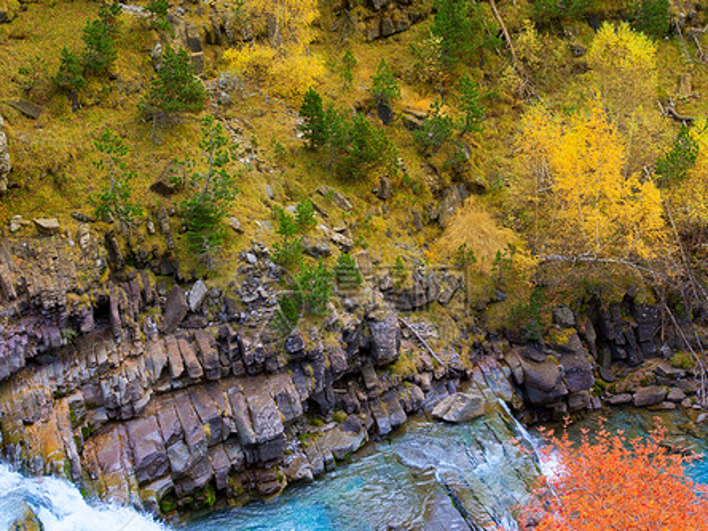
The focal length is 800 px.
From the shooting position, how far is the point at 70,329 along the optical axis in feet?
101

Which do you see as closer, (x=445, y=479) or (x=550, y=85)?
(x=445, y=479)

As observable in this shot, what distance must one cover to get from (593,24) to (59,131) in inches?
1355

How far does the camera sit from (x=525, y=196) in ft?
135

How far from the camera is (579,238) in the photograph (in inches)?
1536

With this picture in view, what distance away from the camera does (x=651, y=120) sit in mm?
44667

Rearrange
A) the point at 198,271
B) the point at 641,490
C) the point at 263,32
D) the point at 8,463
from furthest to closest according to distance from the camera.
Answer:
the point at 263,32 → the point at 198,271 → the point at 8,463 → the point at 641,490

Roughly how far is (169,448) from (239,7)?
2601cm

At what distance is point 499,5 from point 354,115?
1608 cm

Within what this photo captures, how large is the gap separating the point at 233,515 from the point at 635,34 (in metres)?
35.6

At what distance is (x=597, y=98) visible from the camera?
4473 cm

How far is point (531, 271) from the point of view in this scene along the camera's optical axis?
129 ft

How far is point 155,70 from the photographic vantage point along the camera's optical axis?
39.0 metres

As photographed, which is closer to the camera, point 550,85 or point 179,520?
point 179,520

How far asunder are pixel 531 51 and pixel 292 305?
26335 millimetres

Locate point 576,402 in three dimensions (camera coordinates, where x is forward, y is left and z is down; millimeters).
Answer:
(37514, -10529, 6525)

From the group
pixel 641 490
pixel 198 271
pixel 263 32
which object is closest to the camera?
pixel 641 490

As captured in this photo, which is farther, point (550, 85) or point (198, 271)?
point (550, 85)

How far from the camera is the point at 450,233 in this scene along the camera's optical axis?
40.8 m

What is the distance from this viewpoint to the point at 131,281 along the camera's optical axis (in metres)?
32.7

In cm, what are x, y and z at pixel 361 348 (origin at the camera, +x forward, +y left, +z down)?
(3489, -31, 368)

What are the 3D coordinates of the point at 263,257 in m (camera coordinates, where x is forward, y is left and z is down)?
(34.52, 3.92, -0.31)

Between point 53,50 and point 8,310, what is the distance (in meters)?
15.7
